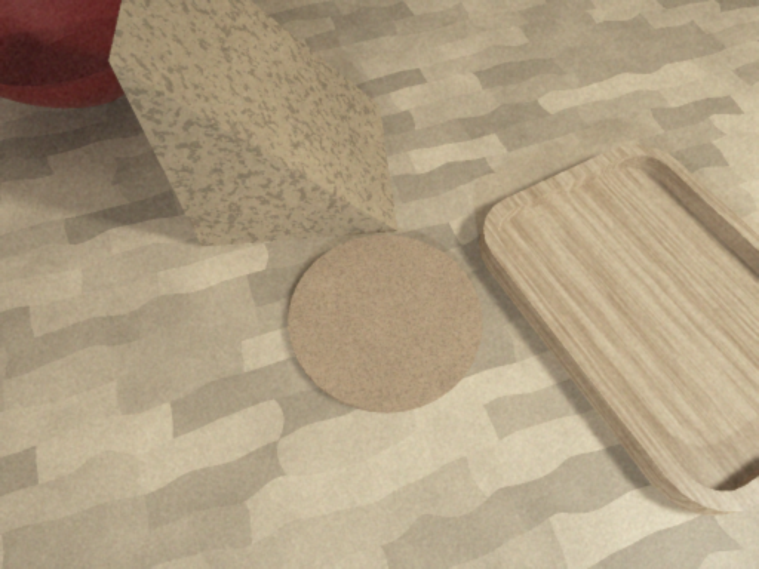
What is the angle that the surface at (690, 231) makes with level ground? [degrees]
0 degrees

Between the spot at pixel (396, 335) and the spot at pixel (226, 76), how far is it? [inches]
5.6 inches

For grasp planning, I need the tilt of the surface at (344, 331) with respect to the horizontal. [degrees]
0 degrees

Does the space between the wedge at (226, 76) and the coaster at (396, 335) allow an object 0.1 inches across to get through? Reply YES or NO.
YES

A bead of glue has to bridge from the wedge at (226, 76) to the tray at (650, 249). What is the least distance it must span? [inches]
1.8 inches

